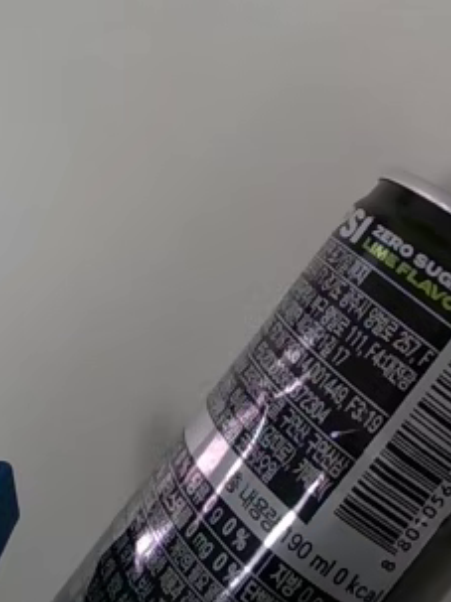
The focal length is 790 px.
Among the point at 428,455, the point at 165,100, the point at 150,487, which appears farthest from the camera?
the point at 165,100

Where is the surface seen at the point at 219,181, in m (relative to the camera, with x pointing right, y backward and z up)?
(-0.001, -0.185, 0.028)

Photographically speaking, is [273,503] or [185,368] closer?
[273,503]

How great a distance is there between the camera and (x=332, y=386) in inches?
4.57

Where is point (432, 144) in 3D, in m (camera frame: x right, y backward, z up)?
(0.045, -0.167, 0.034)

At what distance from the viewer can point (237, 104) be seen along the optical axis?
0.611ft

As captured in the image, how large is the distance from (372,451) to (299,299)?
2.9 centimetres

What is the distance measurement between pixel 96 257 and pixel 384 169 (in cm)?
7.3

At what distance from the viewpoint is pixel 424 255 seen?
0.115 meters

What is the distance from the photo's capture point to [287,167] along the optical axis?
0.587 feet

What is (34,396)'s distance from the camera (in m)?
0.196

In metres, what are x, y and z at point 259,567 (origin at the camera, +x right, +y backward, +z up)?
(0.005, -0.116, -0.039)

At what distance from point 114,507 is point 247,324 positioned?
0.052 meters

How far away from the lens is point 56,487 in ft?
0.623

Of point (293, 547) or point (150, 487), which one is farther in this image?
point (150, 487)

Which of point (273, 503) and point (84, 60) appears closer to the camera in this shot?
point (273, 503)

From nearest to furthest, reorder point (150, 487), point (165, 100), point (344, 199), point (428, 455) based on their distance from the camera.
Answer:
point (428, 455)
point (150, 487)
point (344, 199)
point (165, 100)

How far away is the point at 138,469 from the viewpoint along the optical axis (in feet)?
0.599

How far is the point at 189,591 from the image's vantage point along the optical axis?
12.0 centimetres

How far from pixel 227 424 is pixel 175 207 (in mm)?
76

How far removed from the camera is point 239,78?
187mm

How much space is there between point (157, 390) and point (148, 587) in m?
0.064
